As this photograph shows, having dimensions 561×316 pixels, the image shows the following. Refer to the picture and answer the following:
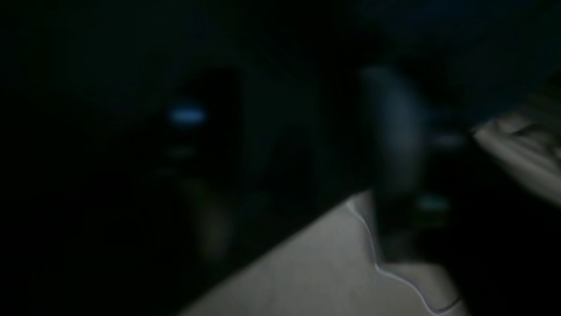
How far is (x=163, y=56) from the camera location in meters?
0.174

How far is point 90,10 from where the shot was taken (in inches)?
6.62

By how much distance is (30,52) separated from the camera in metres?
0.171

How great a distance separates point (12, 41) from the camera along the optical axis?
0.171 m
